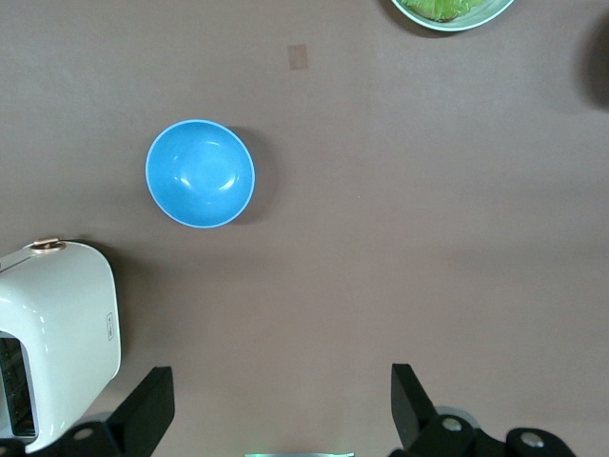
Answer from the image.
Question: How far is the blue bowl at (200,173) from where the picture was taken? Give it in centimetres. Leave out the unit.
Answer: 49.7

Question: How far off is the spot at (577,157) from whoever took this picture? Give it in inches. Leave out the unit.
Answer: 20.4

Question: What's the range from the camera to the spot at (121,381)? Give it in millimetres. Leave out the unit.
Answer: 601

